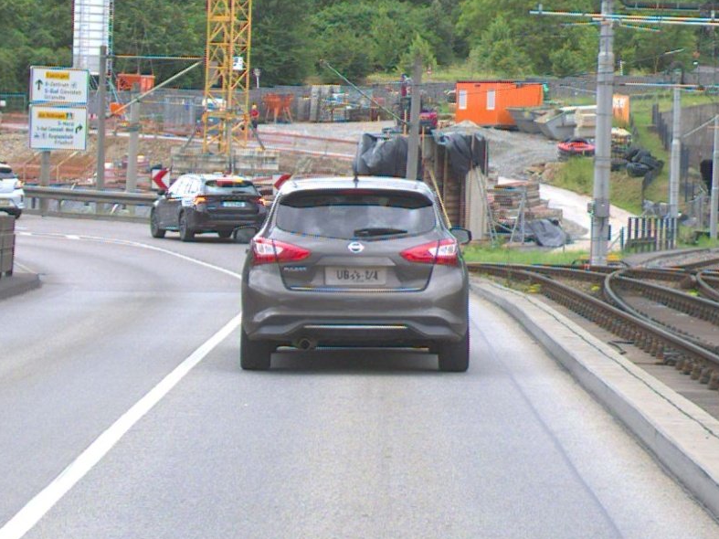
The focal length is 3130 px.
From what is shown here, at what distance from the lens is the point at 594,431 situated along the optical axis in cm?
1866

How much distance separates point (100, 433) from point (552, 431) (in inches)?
106

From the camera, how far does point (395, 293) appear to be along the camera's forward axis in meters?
23.1

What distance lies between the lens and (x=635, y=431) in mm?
18776

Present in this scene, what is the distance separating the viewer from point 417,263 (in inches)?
910

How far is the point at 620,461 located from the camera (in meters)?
16.7

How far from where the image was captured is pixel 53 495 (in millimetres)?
14444

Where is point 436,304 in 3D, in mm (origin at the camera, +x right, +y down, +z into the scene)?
(567, 259, 23041)

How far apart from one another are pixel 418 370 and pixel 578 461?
7687 millimetres

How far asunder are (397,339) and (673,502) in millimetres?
8623

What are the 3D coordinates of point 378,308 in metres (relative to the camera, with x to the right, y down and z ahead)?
(0.14, 0.28, 23.02)

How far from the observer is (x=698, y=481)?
51.2 feet

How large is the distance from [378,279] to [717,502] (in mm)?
8702

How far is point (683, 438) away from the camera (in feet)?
55.6

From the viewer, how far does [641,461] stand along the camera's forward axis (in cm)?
1670

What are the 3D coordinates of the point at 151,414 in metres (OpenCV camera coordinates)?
(-1.29, 0.89, 19.54)
